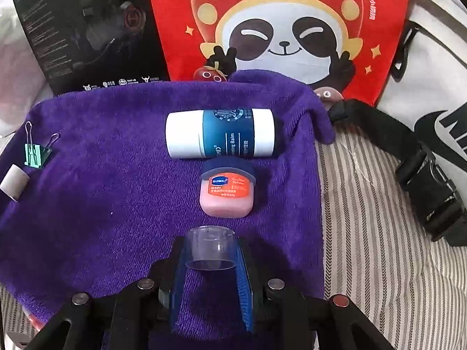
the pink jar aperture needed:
33 mm
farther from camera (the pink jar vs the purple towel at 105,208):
the purple towel
